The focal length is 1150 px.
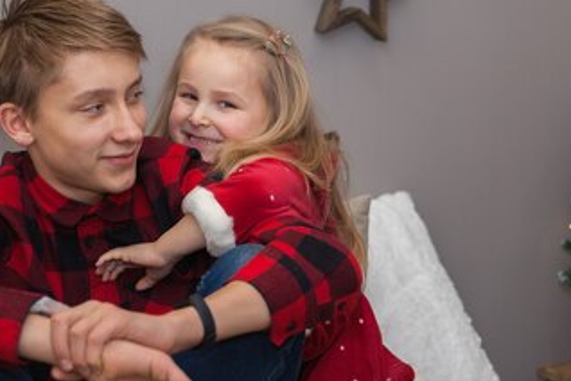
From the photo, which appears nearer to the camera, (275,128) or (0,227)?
(0,227)

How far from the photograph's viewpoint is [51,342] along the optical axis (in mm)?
1320

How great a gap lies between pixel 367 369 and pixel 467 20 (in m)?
1.34

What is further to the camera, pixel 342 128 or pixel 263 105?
pixel 342 128

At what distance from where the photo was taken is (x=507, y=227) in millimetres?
2998

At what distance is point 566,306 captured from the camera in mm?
3117

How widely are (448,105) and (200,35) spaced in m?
0.98

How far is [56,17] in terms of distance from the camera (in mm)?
1652

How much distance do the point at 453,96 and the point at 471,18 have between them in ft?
0.65

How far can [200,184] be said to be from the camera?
1766 mm

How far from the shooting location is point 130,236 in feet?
5.68

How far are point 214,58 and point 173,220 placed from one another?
362mm

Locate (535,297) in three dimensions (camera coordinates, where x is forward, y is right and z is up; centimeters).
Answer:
(307, 65, -28)

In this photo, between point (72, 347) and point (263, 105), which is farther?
point (263, 105)

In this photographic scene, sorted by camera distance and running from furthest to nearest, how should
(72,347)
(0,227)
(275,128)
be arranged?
(275,128) > (0,227) > (72,347)

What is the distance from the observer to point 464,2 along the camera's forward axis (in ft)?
9.43

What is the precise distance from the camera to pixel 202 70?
2000 millimetres

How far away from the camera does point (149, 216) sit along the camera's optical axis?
5.77 feet

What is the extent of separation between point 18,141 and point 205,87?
41 cm

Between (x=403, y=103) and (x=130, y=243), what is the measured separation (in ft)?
4.00

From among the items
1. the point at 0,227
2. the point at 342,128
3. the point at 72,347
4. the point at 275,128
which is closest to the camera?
the point at 72,347

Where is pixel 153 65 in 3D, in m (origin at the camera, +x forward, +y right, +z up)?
(2.45, -0.28, 0.27)

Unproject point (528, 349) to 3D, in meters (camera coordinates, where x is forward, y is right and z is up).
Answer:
(3.06, 0.63, -0.41)
